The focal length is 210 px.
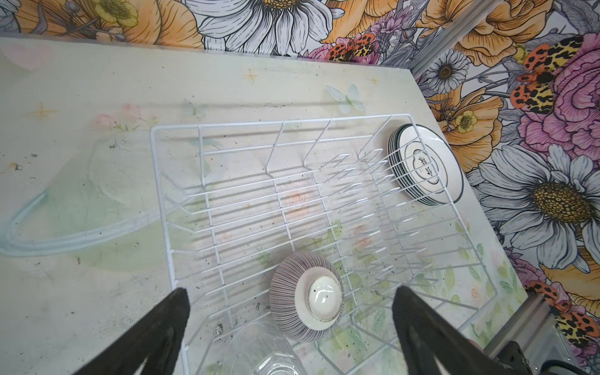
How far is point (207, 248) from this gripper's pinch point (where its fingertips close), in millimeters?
230

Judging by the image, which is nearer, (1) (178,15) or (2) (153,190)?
(2) (153,190)

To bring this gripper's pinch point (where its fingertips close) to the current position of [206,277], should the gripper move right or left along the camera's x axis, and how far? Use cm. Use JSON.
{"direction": "left", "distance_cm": 12.0}

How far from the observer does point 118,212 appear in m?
0.28

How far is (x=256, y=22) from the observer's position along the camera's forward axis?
0.44 metres

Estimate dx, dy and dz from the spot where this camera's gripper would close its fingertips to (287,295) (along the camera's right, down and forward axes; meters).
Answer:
(-0.006, 0.089, 0.178)

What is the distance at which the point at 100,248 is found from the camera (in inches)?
10.45

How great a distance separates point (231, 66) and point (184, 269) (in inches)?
14.55

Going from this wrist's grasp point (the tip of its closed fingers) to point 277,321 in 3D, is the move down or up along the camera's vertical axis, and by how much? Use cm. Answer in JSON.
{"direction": "down", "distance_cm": 12.4}

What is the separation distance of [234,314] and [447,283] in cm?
45.2

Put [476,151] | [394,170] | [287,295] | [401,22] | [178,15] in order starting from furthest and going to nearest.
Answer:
1. [476,151]
2. [401,22]
3. [394,170]
4. [178,15]
5. [287,295]

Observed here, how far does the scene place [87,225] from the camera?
0.27m

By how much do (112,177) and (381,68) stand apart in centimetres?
71.7

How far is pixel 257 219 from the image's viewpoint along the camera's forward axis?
1.157ft

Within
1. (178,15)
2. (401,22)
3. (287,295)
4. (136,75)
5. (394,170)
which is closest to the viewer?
(287,295)

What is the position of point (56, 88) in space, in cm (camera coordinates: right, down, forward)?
(-34.5, -12.6, 30.7)

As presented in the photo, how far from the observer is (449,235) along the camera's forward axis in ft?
1.68

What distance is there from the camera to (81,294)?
9.64 inches

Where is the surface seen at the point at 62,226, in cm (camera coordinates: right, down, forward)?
(-28.3, 5.3, 25.9)

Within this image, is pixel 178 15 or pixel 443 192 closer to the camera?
pixel 178 15

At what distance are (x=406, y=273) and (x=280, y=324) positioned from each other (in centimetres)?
28.9

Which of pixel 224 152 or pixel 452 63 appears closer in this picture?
pixel 224 152

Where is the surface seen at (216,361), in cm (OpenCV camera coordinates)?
(-9.7, 21.7, 27.0)

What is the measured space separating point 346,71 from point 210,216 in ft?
1.67

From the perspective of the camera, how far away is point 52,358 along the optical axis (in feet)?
0.72

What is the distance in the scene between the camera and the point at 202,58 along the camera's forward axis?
419 mm

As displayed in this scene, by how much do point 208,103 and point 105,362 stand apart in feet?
1.28
